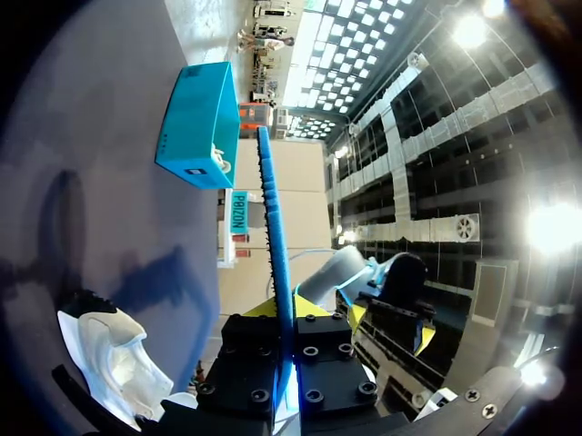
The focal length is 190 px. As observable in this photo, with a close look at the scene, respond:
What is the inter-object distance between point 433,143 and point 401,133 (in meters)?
1.34

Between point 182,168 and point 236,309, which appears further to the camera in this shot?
point 236,309

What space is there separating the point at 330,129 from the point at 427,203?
558.0cm

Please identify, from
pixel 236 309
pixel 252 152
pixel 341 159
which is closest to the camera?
pixel 236 309

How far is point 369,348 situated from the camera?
5.39 meters

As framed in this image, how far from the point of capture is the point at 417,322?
0.20 meters

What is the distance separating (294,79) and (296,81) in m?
0.15

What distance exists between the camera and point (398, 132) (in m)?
4.84

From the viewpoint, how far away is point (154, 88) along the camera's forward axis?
0.26 meters

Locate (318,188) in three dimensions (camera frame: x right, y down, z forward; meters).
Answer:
(0.410, -0.478, 2.651)

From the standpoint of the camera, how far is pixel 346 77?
5.47m

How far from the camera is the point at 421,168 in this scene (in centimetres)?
442.1

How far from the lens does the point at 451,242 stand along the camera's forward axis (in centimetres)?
354.2

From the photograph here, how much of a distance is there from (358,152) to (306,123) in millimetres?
2613

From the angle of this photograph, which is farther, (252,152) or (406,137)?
(406,137)

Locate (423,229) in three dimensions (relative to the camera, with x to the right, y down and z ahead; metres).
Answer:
(3.570, 0.182, 4.239)

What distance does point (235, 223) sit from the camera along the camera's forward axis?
5.688 ft

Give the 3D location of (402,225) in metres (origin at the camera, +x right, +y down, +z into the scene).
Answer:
(3.279, 0.092, 4.910)

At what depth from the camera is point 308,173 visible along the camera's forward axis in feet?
8.79

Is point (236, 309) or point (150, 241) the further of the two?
point (236, 309)

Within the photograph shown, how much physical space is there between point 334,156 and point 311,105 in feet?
8.35

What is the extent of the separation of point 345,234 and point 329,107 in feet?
18.40

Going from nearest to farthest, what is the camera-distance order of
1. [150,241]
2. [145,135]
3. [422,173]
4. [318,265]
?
1. [145,135]
2. [150,241]
3. [318,265]
4. [422,173]
